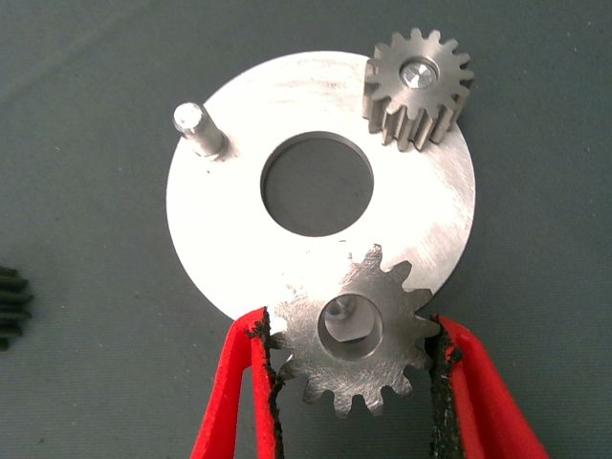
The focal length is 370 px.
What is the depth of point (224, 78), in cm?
18.6
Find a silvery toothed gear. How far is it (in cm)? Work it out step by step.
Position in the image: (417, 81)
Endpoints: (367, 64), (459, 113)
Apparent size = sqrt((459 - 367)**2 + (113 - 64)**2) = 104 px
True size ~ 4.0 cm
Distance from the camera = focal length * true size / apparent size = 370 * 4.0 / 104 = 14.2 cm
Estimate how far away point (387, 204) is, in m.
0.159
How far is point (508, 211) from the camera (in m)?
0.161
